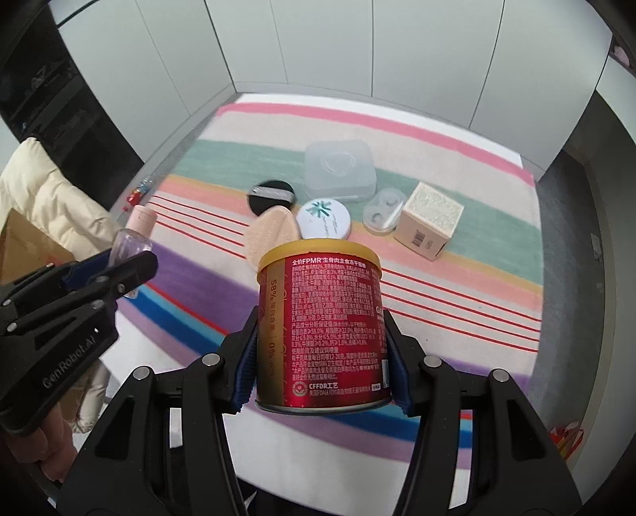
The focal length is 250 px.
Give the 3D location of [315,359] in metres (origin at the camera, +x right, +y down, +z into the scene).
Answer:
(-0.001, 0.035, 0.073)

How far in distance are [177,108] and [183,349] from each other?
1.315 meters

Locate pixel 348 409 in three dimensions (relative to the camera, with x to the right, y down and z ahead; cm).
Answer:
(0.9, 5.0, 6.6)

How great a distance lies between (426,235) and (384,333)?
0.146m

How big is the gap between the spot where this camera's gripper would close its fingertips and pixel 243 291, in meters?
0.137

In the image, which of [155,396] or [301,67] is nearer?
[155,396]

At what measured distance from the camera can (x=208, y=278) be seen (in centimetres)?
25.1

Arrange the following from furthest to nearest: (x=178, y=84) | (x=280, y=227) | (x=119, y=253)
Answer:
(x=178, y=84) → (x=280, y=227) → (x=119, y=253)

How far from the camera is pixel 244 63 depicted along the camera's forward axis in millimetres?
1048

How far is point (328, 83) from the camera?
100.0cm

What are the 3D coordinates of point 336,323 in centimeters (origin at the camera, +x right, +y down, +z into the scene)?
(0.6, 2.4, 7.8)

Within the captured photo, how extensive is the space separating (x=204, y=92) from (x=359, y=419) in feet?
5.131

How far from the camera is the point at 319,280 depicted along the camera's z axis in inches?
3.32

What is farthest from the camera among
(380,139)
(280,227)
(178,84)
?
(178,84)

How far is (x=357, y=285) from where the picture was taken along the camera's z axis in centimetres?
8.7

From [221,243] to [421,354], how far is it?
0.806 feet

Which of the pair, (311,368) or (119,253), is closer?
(311,368)

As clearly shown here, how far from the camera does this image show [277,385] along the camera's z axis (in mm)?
73

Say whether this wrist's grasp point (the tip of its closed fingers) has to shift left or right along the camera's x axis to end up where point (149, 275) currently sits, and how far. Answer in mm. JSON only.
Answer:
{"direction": "left", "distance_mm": 109}

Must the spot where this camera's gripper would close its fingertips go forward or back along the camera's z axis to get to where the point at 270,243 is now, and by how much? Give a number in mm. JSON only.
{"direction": "forward", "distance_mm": 107}

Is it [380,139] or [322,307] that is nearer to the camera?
[322,307]

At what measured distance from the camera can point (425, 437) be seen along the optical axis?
0.044 m

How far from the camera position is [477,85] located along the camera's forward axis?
63.3 centimetres

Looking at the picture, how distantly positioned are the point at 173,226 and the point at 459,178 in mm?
386

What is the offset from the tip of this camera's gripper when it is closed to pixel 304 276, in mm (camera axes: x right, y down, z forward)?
(-6, -27, -44)

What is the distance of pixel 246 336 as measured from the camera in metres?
0.089

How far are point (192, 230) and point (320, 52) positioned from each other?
1.059 m
